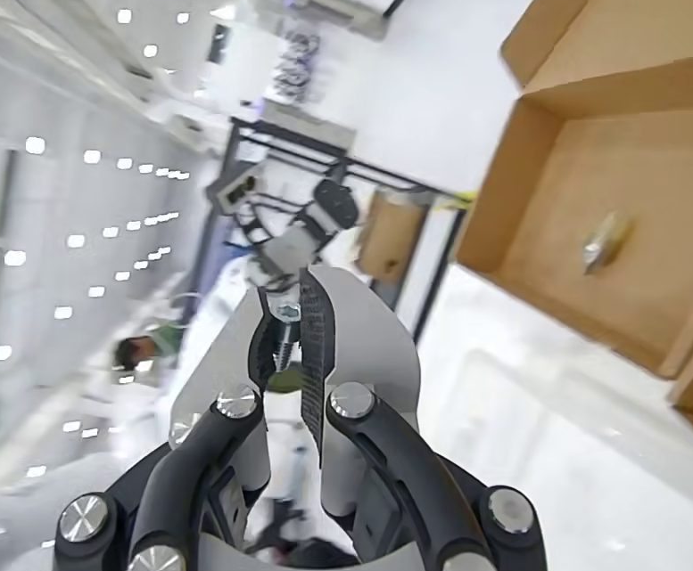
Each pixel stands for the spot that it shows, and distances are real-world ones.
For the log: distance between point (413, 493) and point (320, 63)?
574.4 centimeters.
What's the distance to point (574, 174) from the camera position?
49.1 centimeters.
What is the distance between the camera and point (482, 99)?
219.2 centimeters.
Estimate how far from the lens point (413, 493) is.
7.3 centimeters.
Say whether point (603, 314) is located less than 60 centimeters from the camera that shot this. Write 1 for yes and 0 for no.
1
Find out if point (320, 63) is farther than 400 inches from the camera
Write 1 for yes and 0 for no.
0
